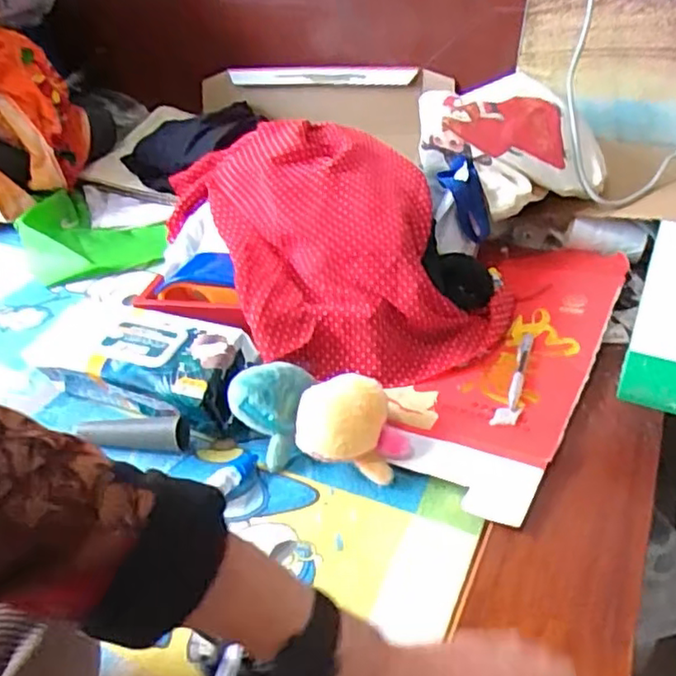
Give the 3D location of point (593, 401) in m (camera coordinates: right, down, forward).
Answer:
(0.263, 0.065, 0.651)

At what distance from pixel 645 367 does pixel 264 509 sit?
0.380m

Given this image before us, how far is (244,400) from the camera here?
0.632 m

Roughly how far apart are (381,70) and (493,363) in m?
0.634

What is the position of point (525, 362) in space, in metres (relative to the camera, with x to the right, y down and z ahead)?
(0.208, 0.027, 0.704)

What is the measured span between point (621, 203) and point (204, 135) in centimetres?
66.2

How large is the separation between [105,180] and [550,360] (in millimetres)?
833

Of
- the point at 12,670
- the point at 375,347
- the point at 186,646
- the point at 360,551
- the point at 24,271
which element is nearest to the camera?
the point at 12,670

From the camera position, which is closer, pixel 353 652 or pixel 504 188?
pixel 353 652

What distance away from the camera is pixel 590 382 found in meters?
0.664

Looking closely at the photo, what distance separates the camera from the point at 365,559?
0.564 meters

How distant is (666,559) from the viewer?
2.534 ft

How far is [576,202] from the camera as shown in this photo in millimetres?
830

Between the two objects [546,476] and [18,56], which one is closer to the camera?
[546,476]

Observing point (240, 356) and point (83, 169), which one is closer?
point (240, 356)

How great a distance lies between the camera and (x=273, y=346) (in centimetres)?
70.2

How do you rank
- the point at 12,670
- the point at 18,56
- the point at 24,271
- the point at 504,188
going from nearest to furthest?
the point at 12,670, the point at 504,188, the point at 24,271, the point at 18,56

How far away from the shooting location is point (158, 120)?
114.6 centimetres

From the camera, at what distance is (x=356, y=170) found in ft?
2.567

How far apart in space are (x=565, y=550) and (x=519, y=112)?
54.5cm

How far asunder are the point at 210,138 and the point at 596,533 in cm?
83.6

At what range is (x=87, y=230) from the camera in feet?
3.321

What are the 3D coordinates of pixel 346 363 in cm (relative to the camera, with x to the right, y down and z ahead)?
(1.0, 2.8, 71.5)
